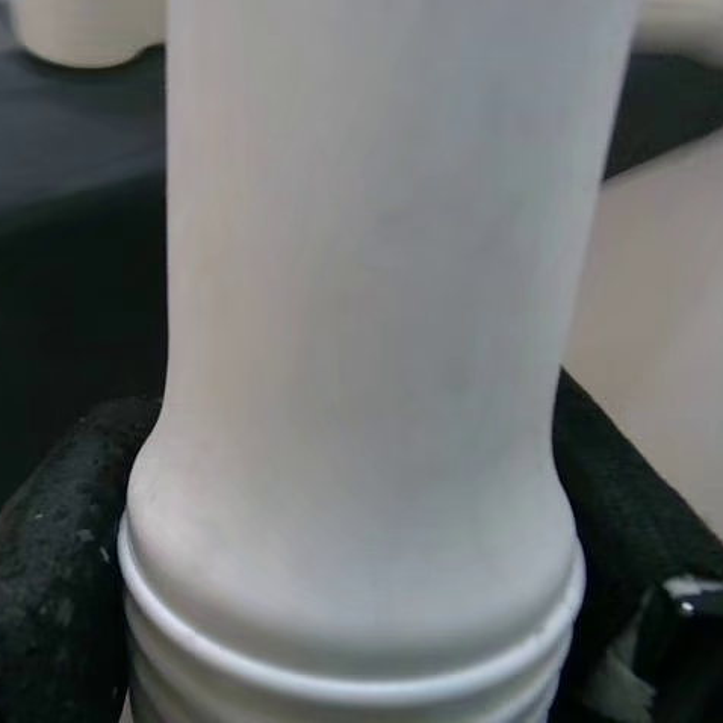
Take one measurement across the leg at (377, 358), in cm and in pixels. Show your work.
Actual size ≈ 3.7 cm
Edges: (169, 340), (557, 375)
Apparent size = √((557 - 169)² + (375 - 340)²) = 390 px
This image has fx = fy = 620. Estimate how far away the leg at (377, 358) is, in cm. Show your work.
Depth = focal length · actual size / apparent size = 620 · 3.7 / 390 = 5.9 cm
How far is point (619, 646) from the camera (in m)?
0.058
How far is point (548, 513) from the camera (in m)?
0.060
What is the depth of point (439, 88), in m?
0.051
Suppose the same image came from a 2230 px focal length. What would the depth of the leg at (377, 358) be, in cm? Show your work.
Depth = focal length · actual size / apparent size = 2230 · 3.7 / 390 = 21.2 cm
